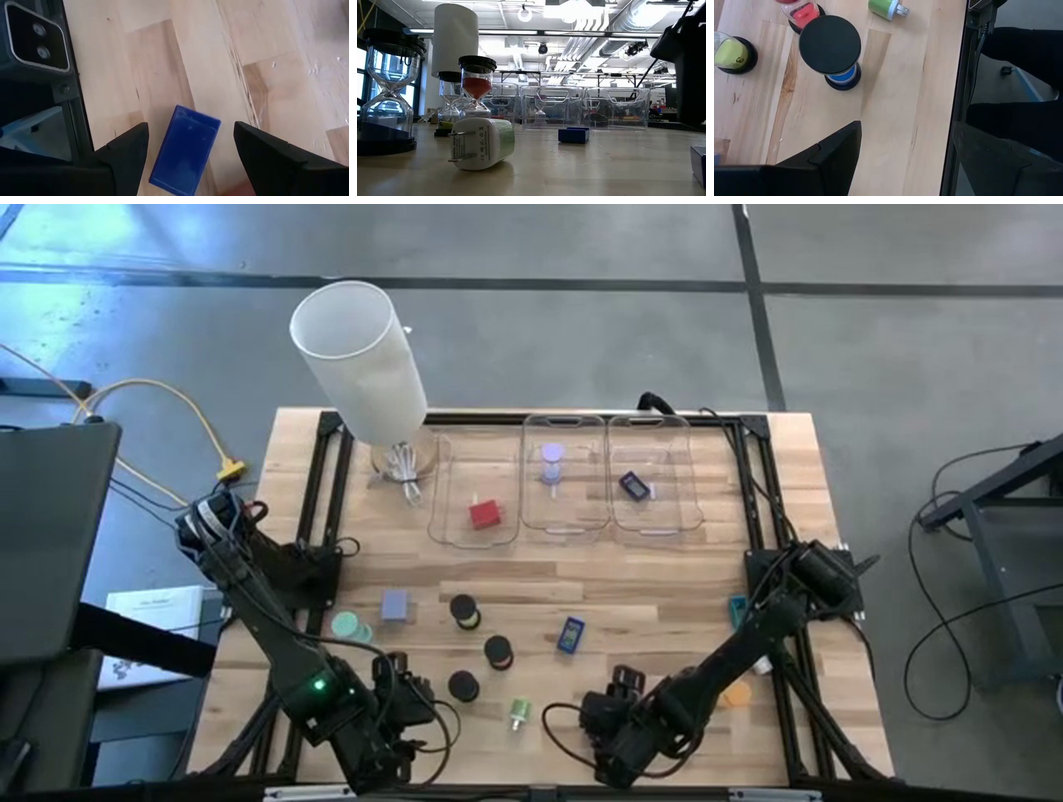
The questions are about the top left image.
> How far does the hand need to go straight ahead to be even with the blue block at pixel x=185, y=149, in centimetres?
1.0 cm.
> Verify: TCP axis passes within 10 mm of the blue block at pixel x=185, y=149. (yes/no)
No.
